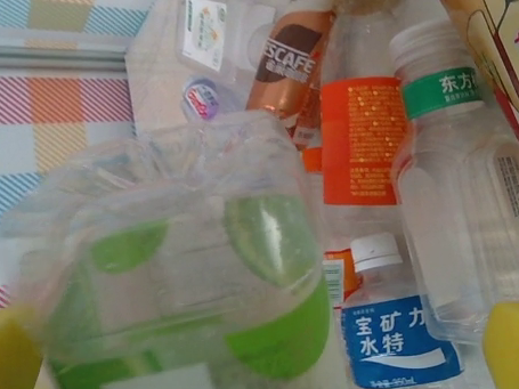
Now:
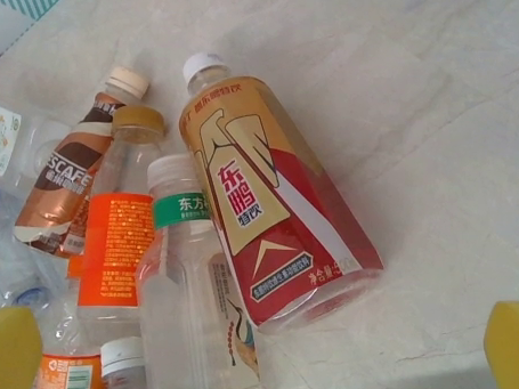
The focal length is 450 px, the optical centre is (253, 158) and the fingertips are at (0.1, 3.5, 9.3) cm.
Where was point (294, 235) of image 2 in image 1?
out of view
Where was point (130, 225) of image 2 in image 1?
[374, 114]
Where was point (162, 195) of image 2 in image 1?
[415, 76]
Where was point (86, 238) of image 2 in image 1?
[321, 131]
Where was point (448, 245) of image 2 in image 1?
out of view
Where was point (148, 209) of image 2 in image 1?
[394, 93]
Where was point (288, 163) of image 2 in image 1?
out of view
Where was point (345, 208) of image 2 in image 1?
out of view
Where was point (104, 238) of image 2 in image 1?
[346, 132]
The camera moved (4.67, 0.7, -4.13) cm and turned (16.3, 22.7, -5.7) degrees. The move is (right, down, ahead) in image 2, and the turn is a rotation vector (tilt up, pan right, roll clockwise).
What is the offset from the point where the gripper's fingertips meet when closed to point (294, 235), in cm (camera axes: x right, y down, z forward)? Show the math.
Match in image 1: out of view, so can't triangulate
Depth ≈ 21.2 cm
Right of the camera = (x - centre x) · depth / focal length = (294 - 253) · 21.2 / 450 = 1.9 cm
Down from the camera = (y - centre y) · depth / focal length = (235 - 158) · 21.2 / 450 = 3.6 cm
From the fingertips = (right, down, depth) - fingertips = (1.9, 3.6, 21.2) - (0.1, 3.5, 9.3) = (1.8, 0.1, 11.9) cm
Would the fingertips close on that exact spot? no
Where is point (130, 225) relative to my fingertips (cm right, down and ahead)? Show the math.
Match in image 1: (374, 114)
Lens distortion: small
With the camera's turn undone = (374, 114) rotated by (-16.3, -22.7, 5.7) degrees = (189, 247)
Disparity in x = 189 - 130 = 59 px
Pixels from centre = 189 - 253 = -64 px
Depth = (focal length · move right - pixels from centre · move ahead) / disparity = (450 · 4.67 - (-64) · (-4.13)) / 59 = (2101.5 - 264.32) / 59 = 1837.18 / 59 = 31.1 cm
Right of the camera = (x - centre x) · depth / focal length = (130 - 253) · 31.1 / 450 = -8.5 cm
Down from the camera = (y - centre y) · depth / focal length = (225 - 158) · 31.1 / 450 = 4.6 cm
From the fingertips = (right, down, depth) - fingertips = (-8.5, 4.6, 31.1) - (0.1, 3.5, 9.3) = (-8.6, 1.1, 21.8) cm
Would the fingertips close on that exact spot? no
